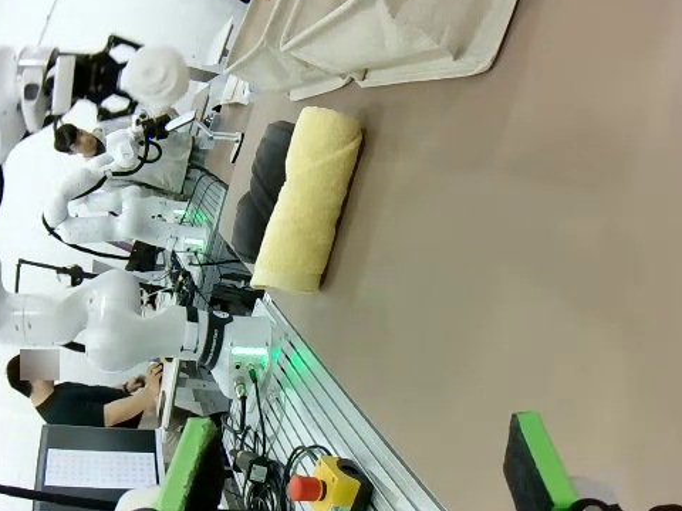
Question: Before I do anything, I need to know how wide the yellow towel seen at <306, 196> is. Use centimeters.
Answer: 7.1 cm or so.

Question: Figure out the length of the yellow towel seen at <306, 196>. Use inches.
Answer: 8.2 in or so.

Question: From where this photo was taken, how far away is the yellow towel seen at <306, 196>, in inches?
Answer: Somewhere near 22.0 in.

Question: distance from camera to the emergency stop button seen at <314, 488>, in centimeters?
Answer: 66.7 cm from the camera.

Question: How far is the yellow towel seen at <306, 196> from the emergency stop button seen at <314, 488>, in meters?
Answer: Approximately 0.389 m.

